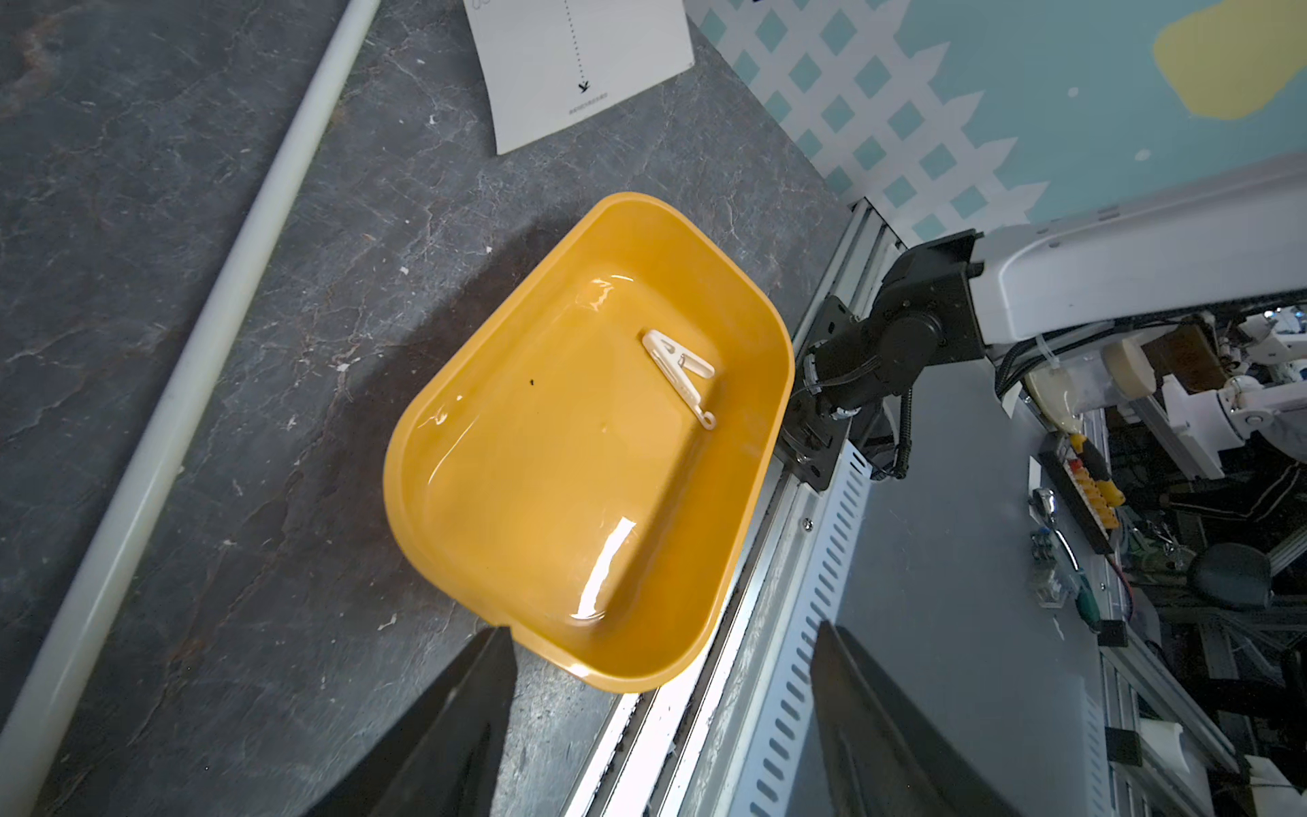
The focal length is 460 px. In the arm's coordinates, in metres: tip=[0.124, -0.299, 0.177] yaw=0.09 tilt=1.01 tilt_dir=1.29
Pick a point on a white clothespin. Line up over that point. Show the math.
White clothespin: pixel (677, 376)
Where the gripper would land: (526, 643)
Offset right in the picture: about 0.101 m
Offset up in the picture: about 0.156 m
Picture right, in the arm's axes = (cos(yaw), sin(yaw)) = (cos(0.09), sin(0.09)) = (0.996, 0.090)
Picture up, in the arm's axes = (-sin(yaw), cos(yaw)) = (-0.090, 0.996)
Move = offset right * picture right + offset up * picture up = 0.101 * (0.996, 0.090) + 0.156 * (-0.090, 0.996) = (0.087, 0.164) m
Goal = tip + move = (0.124, -0.299) + (0.087, 0.164) = (0.211, -0.135) m
Distance to move = sqrt(0.087^2 + 0.164^2) = 0.186 m
Lined up to begin with (within 0.02 m)? 0.186 >= 0.02, so no
